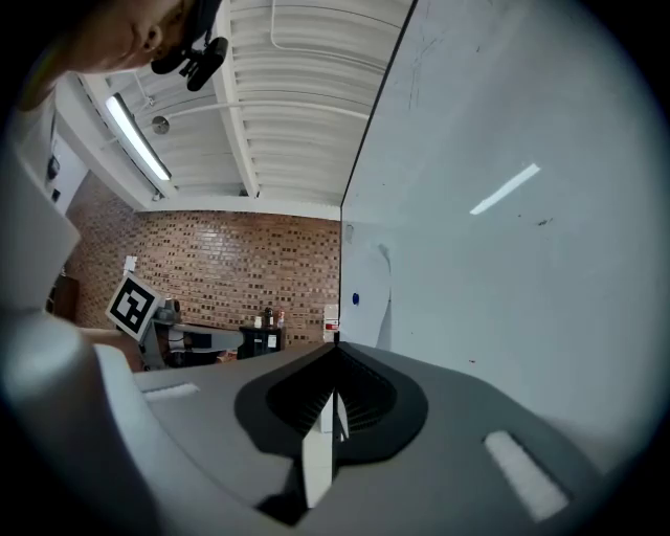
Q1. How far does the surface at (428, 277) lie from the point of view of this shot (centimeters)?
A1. It's roughly 13.7cm from the lens.

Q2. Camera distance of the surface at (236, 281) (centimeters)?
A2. 163.1cm.

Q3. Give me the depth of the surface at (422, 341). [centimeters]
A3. 13.7cm or so.

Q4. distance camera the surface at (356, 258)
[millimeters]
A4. The depth is 408mm.

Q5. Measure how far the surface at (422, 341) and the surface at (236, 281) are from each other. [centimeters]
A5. Around 193.9cm, point to point.

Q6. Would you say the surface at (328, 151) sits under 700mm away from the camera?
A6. No

